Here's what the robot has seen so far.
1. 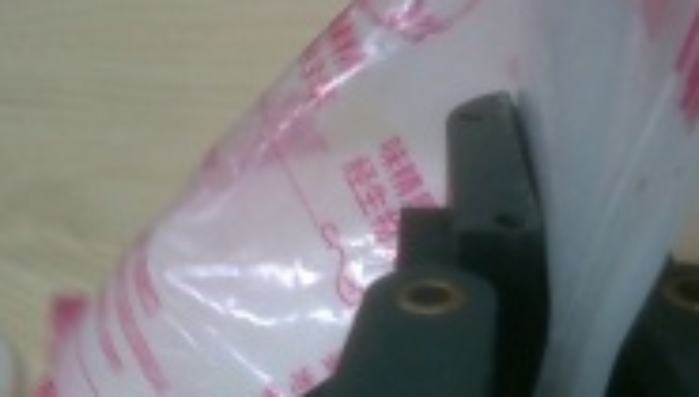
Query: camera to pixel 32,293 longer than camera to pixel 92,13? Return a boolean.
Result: False
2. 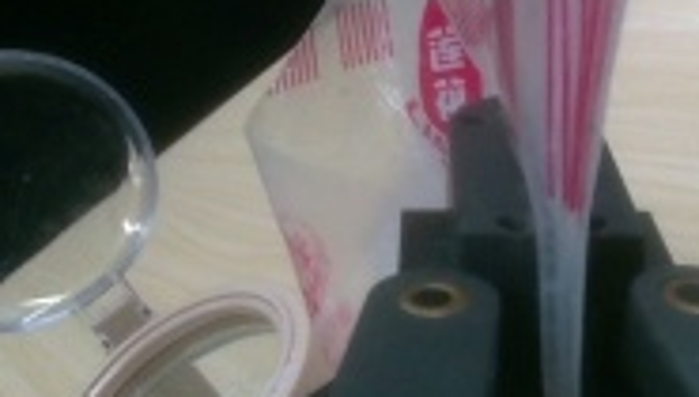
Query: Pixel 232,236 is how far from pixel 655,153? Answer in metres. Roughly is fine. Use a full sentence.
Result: The real-world distance between pixel 655,153 and pixel 232,236 is approximately 0.24 m.
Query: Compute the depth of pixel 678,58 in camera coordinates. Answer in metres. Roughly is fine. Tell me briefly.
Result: From the lens, pixel 678,58 is about 0.40 m away.
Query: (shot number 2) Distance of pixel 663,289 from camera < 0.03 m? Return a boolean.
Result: False
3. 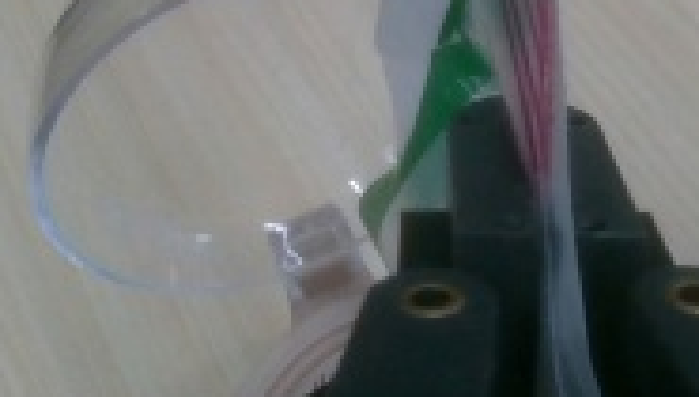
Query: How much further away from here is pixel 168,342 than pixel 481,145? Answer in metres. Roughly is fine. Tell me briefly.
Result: Depth-wise, pixel 168,342 exceeds pixel 481,145 by 0.19 m.
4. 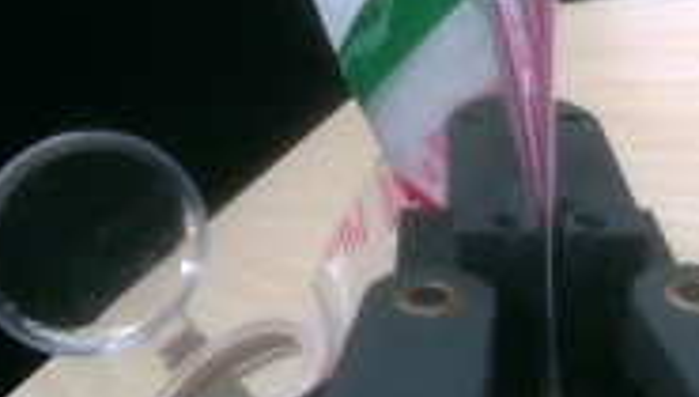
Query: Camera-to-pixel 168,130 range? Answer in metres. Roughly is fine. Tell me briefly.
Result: The distance from the camera to pixel 168,130 is 1.36 m.
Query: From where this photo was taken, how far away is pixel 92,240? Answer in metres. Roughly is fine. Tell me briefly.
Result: The camera depth at pixel 92,240 is 0.32 m.
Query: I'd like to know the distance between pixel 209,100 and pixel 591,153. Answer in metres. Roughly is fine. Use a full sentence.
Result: Taking depth into account, pixel 209,100 and pixel 591,153 are 1.33 m apart.
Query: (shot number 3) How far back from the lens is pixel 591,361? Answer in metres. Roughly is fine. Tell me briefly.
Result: By my estimate, pixel 591,361 is 0.07 m from the camera.
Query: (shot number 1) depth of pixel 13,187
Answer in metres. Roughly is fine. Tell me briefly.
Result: The distance between the lens and pixel 13,187 is 0.31 m.
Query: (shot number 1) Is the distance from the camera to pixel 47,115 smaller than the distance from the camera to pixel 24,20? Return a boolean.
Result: True
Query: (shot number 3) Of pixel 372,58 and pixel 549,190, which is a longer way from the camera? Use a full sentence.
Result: Seen from the camera, of pixel 372,58 and pixel 549,190 the further one is pixel 372,58.
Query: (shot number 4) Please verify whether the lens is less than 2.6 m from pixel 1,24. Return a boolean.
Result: True
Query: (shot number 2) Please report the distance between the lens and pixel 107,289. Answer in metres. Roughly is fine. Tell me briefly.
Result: The photo places pixel 107,289 at a depth of 0.26 m.
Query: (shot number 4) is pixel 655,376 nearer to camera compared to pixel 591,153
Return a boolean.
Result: True
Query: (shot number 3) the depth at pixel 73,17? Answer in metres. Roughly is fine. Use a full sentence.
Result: From where the picture was taken, pixel 73,17 is about 0.13 m away.
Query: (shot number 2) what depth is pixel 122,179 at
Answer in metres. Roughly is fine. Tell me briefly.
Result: Along the camera's viewing axis, pixel 122,179 is 0.26 m out.
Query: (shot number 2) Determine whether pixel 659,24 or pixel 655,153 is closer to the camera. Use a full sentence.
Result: Pixel 659,24 and pixel 655,153 differ in depth, and the closer of them is pixel 655,153.
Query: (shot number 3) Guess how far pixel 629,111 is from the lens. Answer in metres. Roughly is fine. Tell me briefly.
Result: The camera sees pixel 629,111 at a depth of 0.30 m.
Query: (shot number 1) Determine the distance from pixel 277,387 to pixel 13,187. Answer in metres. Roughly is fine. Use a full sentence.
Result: The real-world distance between pixel 277,387 and pixel 13,187 is approximately 0.17 m.
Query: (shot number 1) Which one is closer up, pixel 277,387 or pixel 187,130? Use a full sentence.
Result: Comparing how far pixel 277,387 and pixel 187,130 are from the camera, the nearer is pixel 277,387.
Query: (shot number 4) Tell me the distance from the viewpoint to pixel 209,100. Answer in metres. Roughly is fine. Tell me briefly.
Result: The photo places pixel 209,100 at a depth of 1.39 m.
